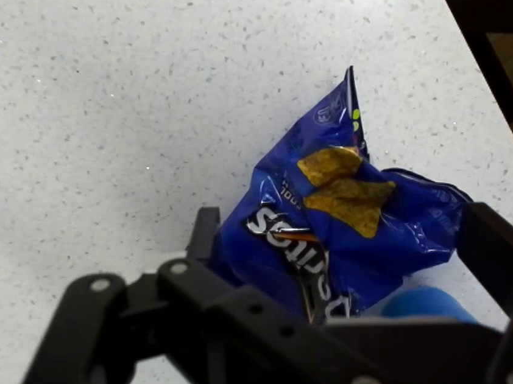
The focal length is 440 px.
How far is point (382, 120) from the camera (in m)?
0.260
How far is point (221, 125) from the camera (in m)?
0.262
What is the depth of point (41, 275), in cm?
29.4
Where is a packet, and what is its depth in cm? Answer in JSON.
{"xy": [337, 225], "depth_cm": 23.3}
